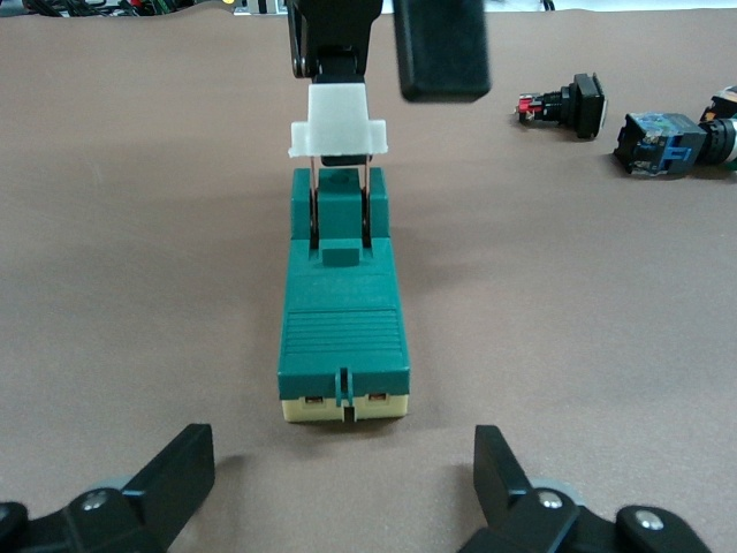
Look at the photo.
<question>The spot at (513, 339) vs the load switch near (344, 323): is the first one farther from the camera?</question>
<answer>yes</answer>
<question>Give the depth of the spot at (36, 220) relative to the camera. (in centimetres)</question>
<answer>24.8</answer>
<question>What's farther from the viewpoint: the spot at (555, 243) or the spot at (405, 190)?</question>
<answer>spot at (405, 190)</answer>
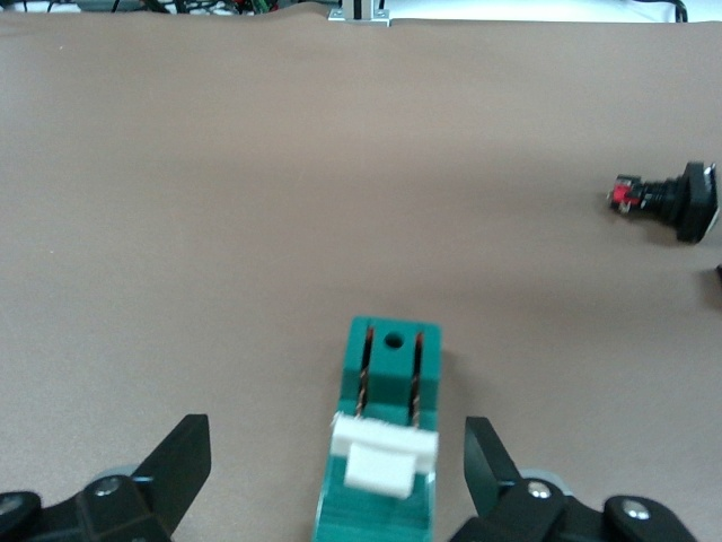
<question>The switch near (389, 368) vs the spot at (434, 33): is the first one farther from the camera?</question>
<answer>no</answer>
<question>Give the depth of the spot at (107, 226) relative to the camera. (in centimetres)</question>
<answer>30.9</answer>
<question>What's farther from the viewpoint: the spot at (398, 70) or the spot at (617, 521)?</question>
<answer>spot at (398, 70)</answer>
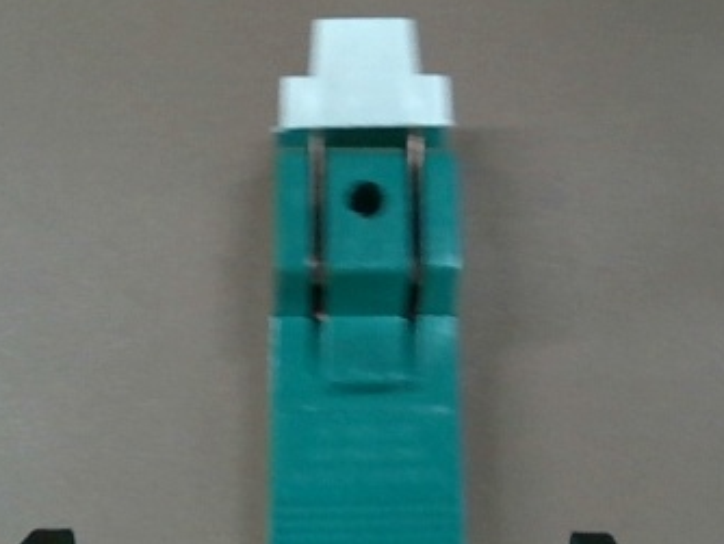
<question>The spot at (222, 274) vs the load switch near (363, 386): is the first one farther from the camera?</question>
<answer>yes</answer>
<question>Give the depth of the spot at (705, 456) relative to the camera. (in centimetres)</question>
<answer>21.9</answer>
<question>What's farther from the viewpoint: the spot at (154, 148) or the spot at (306, 198)?</question>
<answer>spot at (154, 148)</answer>
